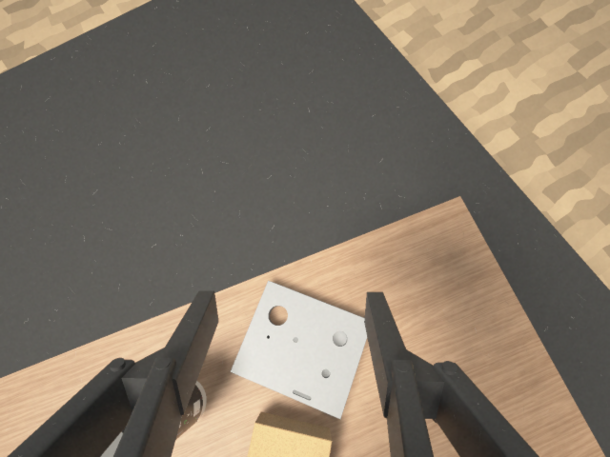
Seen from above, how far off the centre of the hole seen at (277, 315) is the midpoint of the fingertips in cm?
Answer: 3.3
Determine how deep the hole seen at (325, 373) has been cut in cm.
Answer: 0.8
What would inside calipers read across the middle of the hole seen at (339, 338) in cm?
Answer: 1.9
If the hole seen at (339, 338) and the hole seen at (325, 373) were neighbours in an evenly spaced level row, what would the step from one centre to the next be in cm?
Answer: 4.5
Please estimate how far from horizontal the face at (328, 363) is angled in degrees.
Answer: 0
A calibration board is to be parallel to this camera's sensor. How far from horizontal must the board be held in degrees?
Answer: 15
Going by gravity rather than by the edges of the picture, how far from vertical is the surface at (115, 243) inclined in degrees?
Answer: 90
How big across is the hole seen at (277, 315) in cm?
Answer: 2.5
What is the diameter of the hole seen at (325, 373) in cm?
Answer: 1.0
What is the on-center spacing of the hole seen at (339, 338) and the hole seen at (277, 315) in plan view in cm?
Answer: 8.3
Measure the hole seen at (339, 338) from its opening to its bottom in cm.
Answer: 0.9
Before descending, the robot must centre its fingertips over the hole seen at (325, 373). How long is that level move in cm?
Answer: 7.2
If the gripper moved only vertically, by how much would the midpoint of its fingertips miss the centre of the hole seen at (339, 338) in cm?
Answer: 5.3
